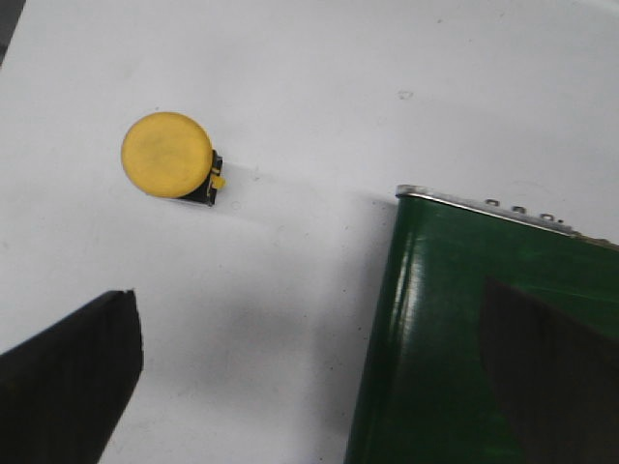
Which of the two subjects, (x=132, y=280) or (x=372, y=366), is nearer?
(x=372, y=366)

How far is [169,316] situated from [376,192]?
14.1 centimetres

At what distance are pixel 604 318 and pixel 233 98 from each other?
8.97 inches

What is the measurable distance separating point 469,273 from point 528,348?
0.452ft

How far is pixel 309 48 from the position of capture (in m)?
0.296

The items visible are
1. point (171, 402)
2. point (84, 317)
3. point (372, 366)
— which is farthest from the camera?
point (171, 402)

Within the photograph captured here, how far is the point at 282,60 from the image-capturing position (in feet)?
0.961

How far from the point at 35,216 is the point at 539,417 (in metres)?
0.269

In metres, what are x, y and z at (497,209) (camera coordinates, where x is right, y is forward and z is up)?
(0.088, 0.224, 0.001)

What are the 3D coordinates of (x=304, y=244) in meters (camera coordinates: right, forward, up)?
(-0.004, 0.283, -0.020)

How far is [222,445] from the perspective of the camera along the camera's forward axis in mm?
266

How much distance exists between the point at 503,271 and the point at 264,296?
131mm

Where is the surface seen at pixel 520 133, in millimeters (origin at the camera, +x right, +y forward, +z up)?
(135, 306, 49)

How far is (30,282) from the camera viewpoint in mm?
263

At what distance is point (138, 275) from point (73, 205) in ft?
0.178

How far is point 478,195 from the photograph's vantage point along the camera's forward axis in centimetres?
29.8

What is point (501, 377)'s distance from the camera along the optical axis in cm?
9.5

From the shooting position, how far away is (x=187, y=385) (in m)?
0.267

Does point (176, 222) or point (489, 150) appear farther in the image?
point (489, 150)

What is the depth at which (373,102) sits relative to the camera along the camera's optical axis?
297 mm

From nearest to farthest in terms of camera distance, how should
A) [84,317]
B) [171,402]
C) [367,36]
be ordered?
[84,317] → [171,402] → [367,36]

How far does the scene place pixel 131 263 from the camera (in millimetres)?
270

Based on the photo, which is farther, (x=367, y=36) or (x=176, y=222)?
(x=367, y=36)
